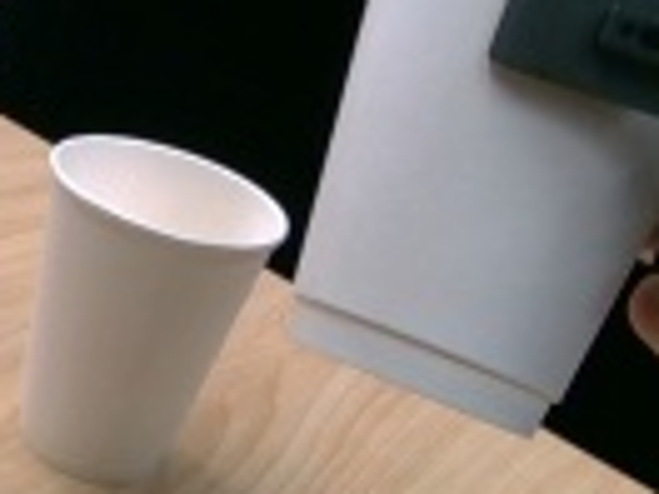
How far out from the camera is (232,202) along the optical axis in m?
0.419

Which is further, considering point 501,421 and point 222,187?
point 222,187

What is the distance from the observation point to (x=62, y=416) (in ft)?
1.270

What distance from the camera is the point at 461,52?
234 mm

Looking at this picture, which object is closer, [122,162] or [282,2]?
[122,162]

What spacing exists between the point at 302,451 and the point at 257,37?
99.4 cm

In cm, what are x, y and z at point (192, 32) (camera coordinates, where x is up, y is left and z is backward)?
(28.9, 18.6, -144.0)

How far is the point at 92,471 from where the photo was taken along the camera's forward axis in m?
0.396

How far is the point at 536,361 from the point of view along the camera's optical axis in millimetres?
247

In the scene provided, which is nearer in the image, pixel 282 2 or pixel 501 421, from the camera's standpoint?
pixel 501 421

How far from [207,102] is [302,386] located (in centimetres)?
96.4

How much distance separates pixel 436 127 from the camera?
0.777ft

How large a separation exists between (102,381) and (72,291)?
1.36 inches

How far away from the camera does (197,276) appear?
36.4 cm

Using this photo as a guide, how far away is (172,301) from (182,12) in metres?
1.139

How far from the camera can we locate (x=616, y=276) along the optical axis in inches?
9.97

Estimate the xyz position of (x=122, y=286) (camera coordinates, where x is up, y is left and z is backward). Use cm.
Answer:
(-1.4, 7.0, -36.2)

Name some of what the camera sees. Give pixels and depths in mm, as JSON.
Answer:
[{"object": "held cup", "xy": [521, 157], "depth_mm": 234}, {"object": "standing cup", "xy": [137, 301], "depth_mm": 364}]
